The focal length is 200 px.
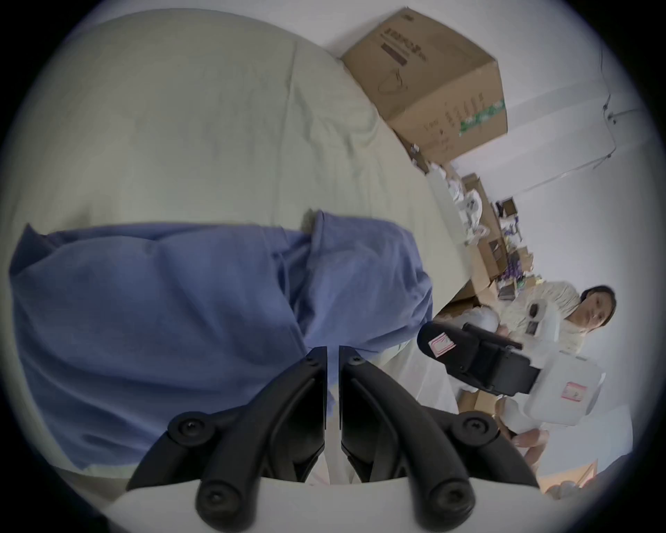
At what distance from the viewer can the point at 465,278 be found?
0.631 meters

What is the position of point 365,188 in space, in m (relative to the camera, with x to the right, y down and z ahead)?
(0.051, -0.123, 0.292)

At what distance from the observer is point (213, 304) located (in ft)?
0.381

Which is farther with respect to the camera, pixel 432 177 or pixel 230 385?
pixel 432 177

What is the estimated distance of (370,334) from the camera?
0.191 metres

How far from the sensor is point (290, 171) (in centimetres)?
19.8

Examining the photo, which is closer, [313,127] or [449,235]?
[313,127]

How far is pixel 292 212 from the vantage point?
0.611 feet

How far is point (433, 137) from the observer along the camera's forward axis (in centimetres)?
64.9

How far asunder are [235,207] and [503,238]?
222.2 cm

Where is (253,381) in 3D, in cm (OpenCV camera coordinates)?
(-5.9, 8.4, 12.2)

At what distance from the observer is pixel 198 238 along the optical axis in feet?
0.383

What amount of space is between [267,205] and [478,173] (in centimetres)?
292.9

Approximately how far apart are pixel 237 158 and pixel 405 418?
0.221 meters

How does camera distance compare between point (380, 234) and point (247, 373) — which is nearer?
point (247, 373)

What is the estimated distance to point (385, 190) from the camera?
0.343 m

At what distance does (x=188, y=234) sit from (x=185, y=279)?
32mm

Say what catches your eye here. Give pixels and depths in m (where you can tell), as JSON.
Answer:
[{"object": "pale green bed", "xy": [179, 126]}, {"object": "crumpled blue fabric shirt", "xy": [173, 307], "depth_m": 0.099}]
